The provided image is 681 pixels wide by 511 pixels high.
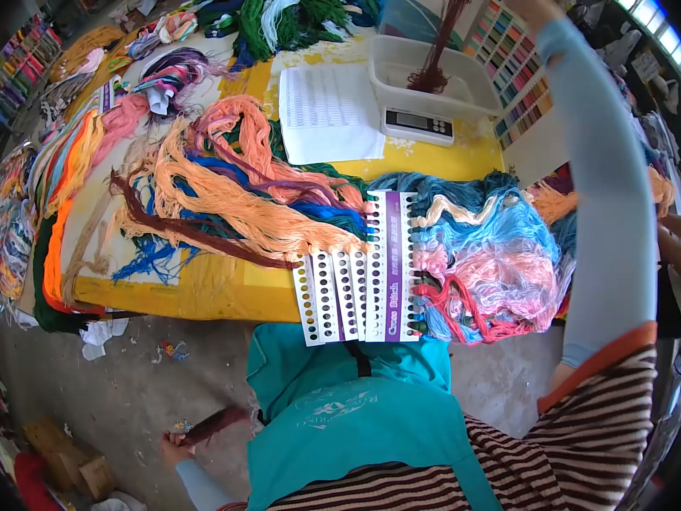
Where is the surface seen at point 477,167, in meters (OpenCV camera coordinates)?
(0.287, -0.182, 0.473)

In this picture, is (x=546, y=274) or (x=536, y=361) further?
(x=536, y=361)

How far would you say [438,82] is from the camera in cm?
46.6

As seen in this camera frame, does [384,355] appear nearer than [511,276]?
No

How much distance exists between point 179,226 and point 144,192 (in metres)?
0.154

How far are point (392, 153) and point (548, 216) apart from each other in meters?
0.393

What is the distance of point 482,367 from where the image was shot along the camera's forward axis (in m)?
1.044

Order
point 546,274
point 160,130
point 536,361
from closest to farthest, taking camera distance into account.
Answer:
point 546,274 → point 160,130 → point 536,361

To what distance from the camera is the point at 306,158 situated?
1.508 feet

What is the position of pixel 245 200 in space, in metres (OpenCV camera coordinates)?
(-0.160, -0.093, 0.419)

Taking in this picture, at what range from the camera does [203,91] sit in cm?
49.4

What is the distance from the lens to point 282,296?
416mm

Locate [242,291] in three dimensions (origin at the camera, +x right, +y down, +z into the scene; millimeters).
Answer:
(-163, 60, 415)

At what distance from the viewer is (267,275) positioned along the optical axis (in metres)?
0.421

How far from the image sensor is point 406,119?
0.463 meters

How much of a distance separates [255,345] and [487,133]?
728 mm

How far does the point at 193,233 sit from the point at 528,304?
62.4 cm

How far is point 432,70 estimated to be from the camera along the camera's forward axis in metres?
0.468

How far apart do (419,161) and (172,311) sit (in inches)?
21.48

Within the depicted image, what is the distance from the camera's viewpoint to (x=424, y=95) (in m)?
0.423

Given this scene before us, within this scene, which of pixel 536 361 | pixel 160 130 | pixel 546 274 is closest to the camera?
pixel 546 274

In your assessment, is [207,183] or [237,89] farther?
[237,89]

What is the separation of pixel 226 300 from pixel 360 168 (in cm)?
33.5
